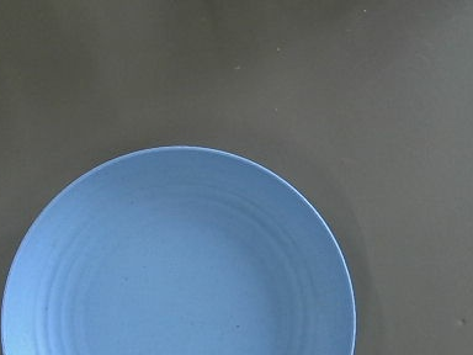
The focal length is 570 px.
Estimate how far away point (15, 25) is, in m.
0.407
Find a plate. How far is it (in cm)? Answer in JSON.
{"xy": [179, 307], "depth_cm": 39.1}
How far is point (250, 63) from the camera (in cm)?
40.9
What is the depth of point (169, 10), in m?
0.410
